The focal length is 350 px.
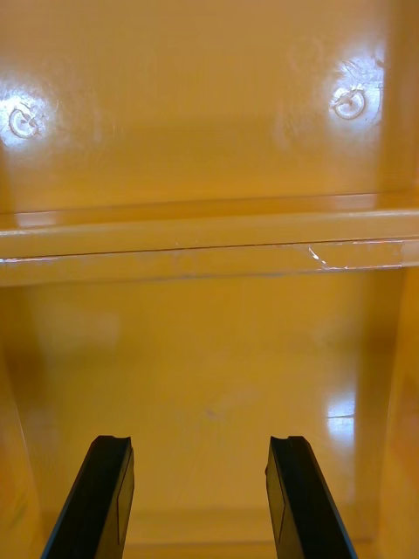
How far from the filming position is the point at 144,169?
22.6cm

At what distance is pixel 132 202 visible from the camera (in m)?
0.23

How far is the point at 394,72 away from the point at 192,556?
41.1 centimetres

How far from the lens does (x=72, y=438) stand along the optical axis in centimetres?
28.5

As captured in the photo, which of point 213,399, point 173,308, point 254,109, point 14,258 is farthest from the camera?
point 213,399

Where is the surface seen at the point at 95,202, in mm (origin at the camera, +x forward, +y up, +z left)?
(232, 52, 72)

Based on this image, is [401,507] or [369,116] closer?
[369,116]

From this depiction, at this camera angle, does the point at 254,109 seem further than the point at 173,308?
No

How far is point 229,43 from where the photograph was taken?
206 millimetres

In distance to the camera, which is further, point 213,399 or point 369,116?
point 213,399

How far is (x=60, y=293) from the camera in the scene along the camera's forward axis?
0.822 feet

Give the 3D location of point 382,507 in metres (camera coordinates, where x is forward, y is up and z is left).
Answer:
(0.297, -0.199, -0.158)

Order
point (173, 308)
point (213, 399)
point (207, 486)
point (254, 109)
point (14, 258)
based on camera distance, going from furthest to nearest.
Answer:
point (207, 486) > point (213, 399) > point (173, 308) > point (254, 109) > point (14, 258)

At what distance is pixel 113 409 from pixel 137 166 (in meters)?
0.19

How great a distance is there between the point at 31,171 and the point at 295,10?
0.628 ft

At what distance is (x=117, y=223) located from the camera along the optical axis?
6.81 inches

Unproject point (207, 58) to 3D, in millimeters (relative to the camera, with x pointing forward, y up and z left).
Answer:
(208, 134, -3)

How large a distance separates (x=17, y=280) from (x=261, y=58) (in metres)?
0.19

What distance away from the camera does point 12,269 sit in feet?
0.58

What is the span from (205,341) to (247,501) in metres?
0.16

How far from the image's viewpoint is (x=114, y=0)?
0.20m

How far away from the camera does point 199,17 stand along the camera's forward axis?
203 millimetres

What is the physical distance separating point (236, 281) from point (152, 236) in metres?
0.09
